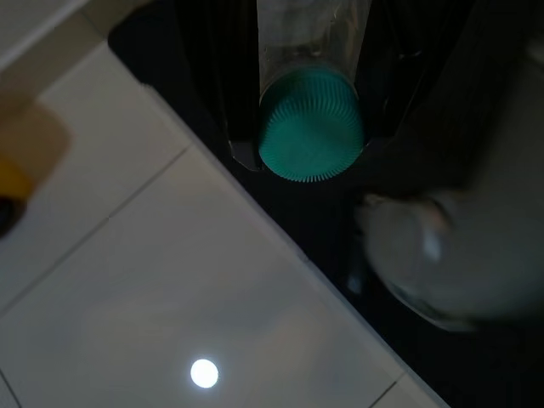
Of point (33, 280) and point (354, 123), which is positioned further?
point (33, 280)

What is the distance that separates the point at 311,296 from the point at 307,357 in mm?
92

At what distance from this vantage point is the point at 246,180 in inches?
23.85

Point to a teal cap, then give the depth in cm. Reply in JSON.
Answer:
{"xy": [311, 125], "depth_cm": 8.1}

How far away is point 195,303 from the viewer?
1.846 feet

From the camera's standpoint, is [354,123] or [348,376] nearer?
[354,123]

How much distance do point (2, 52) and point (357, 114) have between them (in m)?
0.752

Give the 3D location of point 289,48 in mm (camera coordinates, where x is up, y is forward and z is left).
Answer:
(43, 90, -4)

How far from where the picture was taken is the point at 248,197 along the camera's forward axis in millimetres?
606

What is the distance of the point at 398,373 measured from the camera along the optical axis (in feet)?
1.592

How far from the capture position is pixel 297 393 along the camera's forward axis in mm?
505

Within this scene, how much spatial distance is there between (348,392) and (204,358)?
0.229 metres

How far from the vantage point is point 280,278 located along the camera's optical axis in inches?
21.47

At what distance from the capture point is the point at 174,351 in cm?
54.9

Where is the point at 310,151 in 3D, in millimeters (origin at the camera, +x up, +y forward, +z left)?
(14, 85, -9)

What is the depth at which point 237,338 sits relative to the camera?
539 mm

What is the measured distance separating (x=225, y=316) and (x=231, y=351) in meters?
0.055
